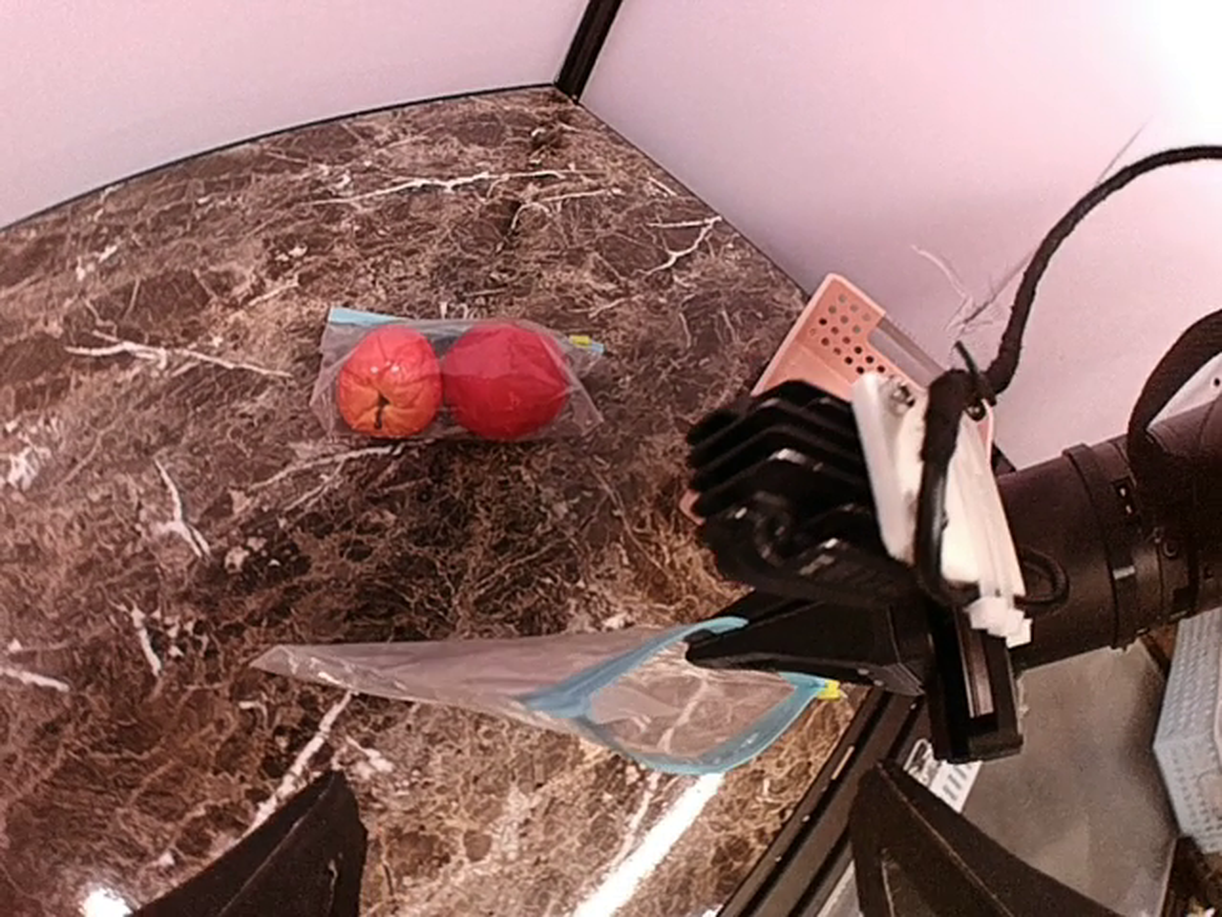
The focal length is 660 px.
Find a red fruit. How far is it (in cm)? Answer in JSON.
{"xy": [388, 386], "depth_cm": 35.5}
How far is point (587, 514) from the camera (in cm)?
42.5
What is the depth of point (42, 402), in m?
0.316
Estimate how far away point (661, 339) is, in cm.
54.8
